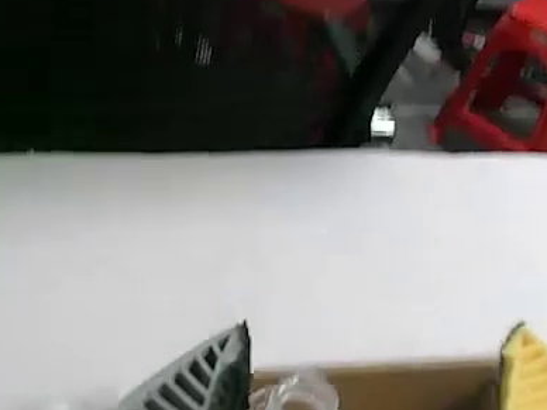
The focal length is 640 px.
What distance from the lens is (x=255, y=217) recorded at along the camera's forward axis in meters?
0.359

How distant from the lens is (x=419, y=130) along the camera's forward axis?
184.7 centimetres

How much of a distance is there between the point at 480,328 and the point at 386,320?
0.176ft

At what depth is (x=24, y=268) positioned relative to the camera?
0.307m

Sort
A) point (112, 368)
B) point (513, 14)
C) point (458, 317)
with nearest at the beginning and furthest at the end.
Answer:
point (112, 368) → point (458, 317) → point (513, 14)

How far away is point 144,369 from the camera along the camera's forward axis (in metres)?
0.287

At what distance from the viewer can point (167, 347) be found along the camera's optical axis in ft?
0.974

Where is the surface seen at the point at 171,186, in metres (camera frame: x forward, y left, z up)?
(0.360, 0.057, 0.010)

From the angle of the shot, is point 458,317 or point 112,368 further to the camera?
point 458,317

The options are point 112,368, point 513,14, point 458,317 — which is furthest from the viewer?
point 513,14

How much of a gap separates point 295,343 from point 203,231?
78 mm

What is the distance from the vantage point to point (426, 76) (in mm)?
2055

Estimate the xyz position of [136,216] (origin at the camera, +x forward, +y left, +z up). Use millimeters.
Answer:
(341, 73, -6)

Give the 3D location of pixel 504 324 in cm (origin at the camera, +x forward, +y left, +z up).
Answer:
(35.0, -12.6, -6.6)

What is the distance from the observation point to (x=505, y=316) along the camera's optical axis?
0.355m

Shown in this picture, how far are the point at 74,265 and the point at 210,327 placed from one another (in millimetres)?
73

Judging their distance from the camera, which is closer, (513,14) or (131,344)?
(131,344)

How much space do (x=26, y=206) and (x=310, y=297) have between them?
0.153 meters

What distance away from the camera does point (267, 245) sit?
0.348 metres

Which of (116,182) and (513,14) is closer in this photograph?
(116,182)

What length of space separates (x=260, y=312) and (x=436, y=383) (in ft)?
0.299

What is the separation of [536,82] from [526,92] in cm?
3.6

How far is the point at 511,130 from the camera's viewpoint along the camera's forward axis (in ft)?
5.877
